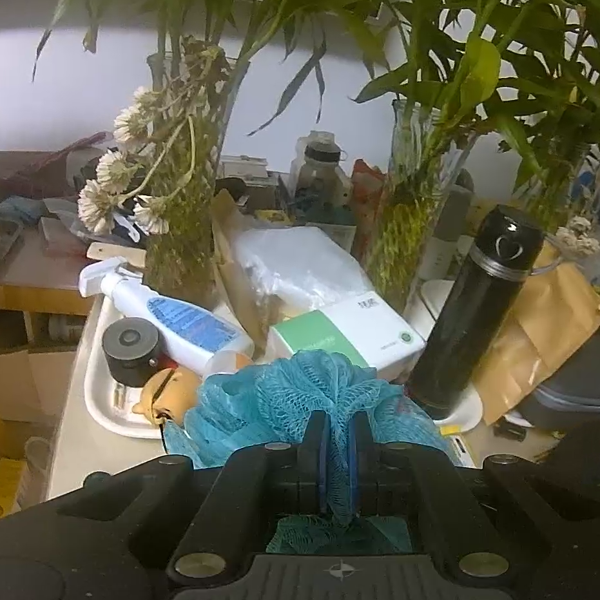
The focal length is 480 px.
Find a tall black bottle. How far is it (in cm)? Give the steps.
Position in the image: (481, 316)
Endpoints: (445, 300), (500, 326)
Span in the image = √((500 - 445)² + (326 - 300)²) = 61 px
Real span ≈ 6.2 cm
Depth = focal length × real span / span in the image = 480 × 6.2 / 61 = 48.8 cm
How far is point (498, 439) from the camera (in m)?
0.524
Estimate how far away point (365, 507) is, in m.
0.096
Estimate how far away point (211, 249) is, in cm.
51.6
